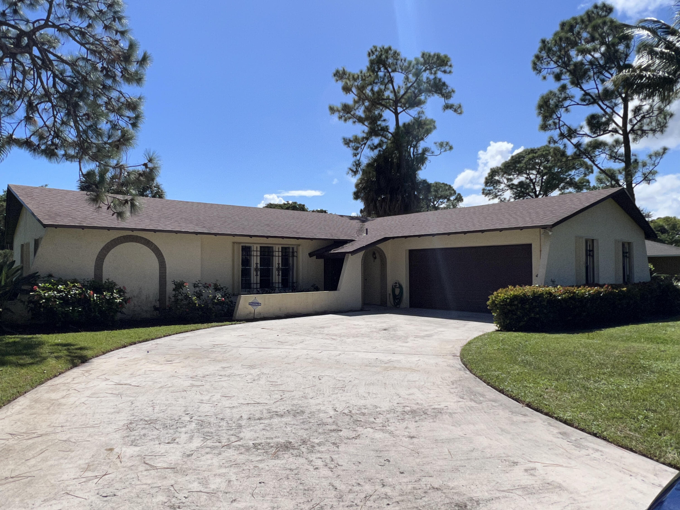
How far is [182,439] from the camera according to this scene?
4.43 meters

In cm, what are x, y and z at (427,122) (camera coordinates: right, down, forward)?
(704, -1067, 3584)

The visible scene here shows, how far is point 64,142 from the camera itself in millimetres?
10844

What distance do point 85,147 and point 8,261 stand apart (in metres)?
4.83

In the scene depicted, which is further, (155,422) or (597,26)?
(597,26)

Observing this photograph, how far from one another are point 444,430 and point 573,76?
3355cm

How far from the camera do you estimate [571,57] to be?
31359 millimetres

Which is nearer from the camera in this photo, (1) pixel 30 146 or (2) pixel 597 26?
(1) pixel 30 146

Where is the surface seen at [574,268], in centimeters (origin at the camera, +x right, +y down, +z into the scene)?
(764, 45, 1451)

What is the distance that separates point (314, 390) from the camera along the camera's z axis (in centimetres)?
612

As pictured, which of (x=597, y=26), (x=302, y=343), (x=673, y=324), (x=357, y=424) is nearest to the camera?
(x=357, y=424)

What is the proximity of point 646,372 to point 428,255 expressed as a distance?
35.6 ft

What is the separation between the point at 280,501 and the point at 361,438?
1.32 m

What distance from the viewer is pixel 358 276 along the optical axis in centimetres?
1706

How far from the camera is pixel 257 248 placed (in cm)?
1678

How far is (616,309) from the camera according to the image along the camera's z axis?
480 inches

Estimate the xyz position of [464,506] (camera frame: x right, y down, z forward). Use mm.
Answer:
(906, 1839, 3254)

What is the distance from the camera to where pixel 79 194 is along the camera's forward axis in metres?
15.8

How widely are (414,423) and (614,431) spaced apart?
199 centimetres

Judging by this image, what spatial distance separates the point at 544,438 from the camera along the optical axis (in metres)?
4.47

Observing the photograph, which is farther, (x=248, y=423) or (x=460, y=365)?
(x=460, y=365)

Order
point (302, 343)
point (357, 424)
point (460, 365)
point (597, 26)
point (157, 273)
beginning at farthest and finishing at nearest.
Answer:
point (597, 26)
point (157, 273)
point (302, 343)
point (460, 365)
point (357, 424)

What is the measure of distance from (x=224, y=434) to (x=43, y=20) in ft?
34.4
